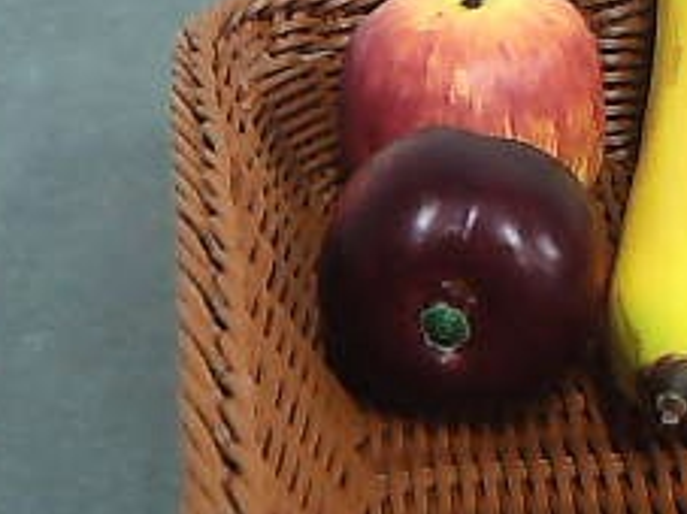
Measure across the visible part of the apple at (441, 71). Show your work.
Real span ≈ 6.4 cm
Opposite edges: (347, 64), (603, 84)
Apparent span = √((603 − 347)² + (84 − 64)²) = 257 px
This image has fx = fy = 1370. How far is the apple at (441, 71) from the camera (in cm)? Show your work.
Depth = focal length × real span ÷ apparent span = 1370 × 6.4 ÷ 257 = 34.1 cm
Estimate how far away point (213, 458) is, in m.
0.231
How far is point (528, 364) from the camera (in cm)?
29.7
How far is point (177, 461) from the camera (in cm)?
32.2
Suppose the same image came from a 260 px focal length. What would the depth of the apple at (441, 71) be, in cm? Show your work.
Depth = focal length × real span ÷ apparent span = 260 × 6.4 ÷ 257 = 6.5 cm
